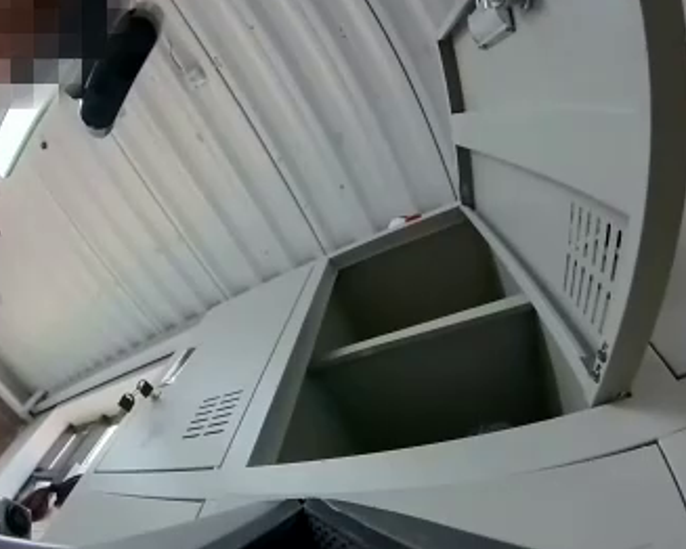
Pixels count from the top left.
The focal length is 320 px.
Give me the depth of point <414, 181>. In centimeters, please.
Around 139.3 centimeters.
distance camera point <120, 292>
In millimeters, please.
About 1751 millimeters.
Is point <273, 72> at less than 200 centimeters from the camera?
Yep
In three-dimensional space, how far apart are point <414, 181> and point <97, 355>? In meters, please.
I'd say 2.543 meters.
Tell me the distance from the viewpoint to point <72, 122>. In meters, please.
Close to 1.329 meters.
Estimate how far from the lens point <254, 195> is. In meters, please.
Its depth is about 1.461 meters.
